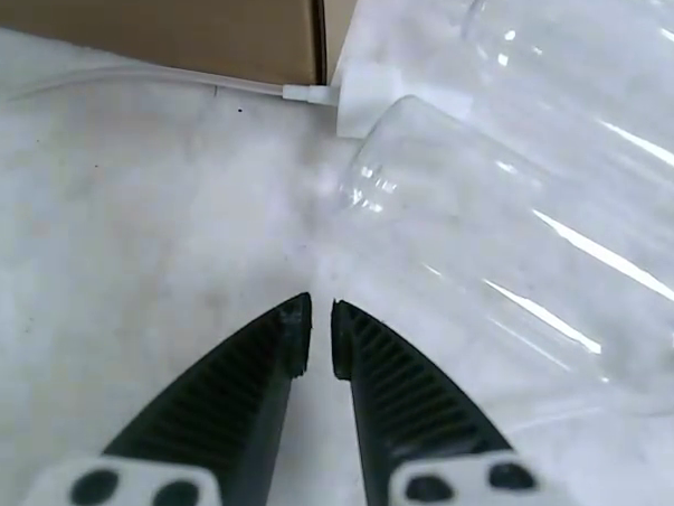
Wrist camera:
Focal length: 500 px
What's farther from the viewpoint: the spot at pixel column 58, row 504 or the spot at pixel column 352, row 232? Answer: The spot at pixel column 352, row 232
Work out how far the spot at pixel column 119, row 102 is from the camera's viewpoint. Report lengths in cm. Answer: Approx. 16.9 centimeters
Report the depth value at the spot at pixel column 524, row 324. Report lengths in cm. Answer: Approx. 14.9 centimeters
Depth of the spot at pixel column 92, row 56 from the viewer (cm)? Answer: Approx. 17.4 centimeters
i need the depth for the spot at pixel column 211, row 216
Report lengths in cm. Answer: Approx. 15.9 centimeters
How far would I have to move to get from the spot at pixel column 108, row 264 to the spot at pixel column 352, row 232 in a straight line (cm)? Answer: Approx. 7.4 centimeters
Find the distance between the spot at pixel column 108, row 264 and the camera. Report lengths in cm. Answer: Approx. 15.4 centimeters
